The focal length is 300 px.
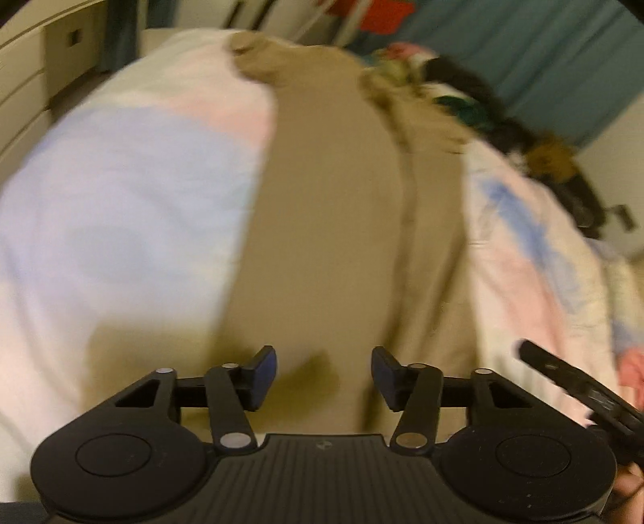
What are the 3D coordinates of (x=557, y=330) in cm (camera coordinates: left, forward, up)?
(-42.0, 41.2, -8.9)

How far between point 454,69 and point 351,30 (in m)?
0.465

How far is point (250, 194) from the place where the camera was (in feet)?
0.910

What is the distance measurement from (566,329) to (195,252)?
62.2 centimetres

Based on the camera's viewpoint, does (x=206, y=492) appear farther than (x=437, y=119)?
No

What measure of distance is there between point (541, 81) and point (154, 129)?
190.9 centimetres

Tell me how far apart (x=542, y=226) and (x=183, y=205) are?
743 mm

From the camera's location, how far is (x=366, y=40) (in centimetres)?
113.1

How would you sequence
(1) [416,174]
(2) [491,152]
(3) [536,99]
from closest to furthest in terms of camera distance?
(1) [416,174] → (2) [491,152] → (3) [536,99]

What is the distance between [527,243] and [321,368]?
510 mm

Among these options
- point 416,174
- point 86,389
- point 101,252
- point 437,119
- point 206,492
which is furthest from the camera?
point 437,119

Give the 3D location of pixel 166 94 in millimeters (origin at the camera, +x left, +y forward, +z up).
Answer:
(197, 287, 235)

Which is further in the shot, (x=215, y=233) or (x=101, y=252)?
(x=215, y=233)

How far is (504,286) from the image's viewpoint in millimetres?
388

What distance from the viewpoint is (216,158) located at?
0.926 ft

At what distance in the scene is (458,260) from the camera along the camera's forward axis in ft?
1.116

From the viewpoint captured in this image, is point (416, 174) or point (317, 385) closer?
point (317, 385)

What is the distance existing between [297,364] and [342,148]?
10.41 inches

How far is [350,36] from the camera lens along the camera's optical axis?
81.3cm

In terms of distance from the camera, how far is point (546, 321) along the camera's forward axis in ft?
1.333

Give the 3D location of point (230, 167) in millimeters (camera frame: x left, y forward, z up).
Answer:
(94, 284, 117)

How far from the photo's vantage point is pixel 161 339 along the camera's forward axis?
0.188m

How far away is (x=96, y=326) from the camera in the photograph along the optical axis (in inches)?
6.70
